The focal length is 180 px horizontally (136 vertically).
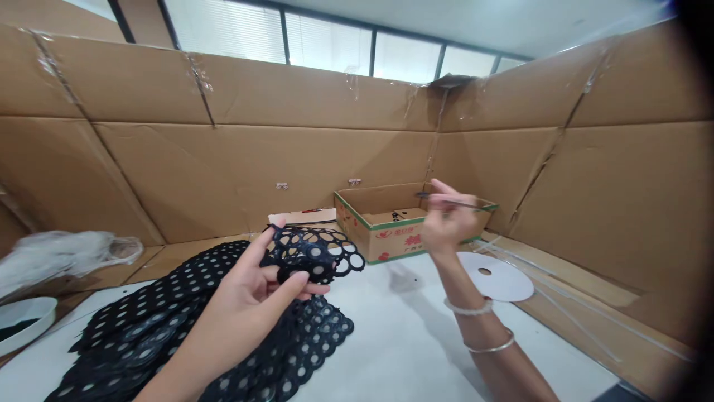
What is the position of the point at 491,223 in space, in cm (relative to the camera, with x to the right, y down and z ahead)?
(43.3, 10.4, 54.4)

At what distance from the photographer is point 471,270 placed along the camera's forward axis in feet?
1.499

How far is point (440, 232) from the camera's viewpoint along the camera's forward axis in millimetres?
237

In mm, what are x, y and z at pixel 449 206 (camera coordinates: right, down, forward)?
(129, 15, 229)

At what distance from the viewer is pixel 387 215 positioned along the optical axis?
0.732 metres

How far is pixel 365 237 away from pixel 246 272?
326 mm

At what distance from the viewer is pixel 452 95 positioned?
57.6cm

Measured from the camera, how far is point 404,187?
2.428 ft

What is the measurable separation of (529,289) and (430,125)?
0.665m

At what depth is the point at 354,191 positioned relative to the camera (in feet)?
2.196

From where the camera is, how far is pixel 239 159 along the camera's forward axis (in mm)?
500

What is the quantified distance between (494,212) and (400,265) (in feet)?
1.135

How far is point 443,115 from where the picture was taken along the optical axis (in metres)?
0.615

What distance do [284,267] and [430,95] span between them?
737 mm

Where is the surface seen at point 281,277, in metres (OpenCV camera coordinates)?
(-0.063, 0.097, 0.165)

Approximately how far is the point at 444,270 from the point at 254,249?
9.76 inches

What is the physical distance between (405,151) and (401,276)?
0.535 metres

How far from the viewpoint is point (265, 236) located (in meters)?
0.172
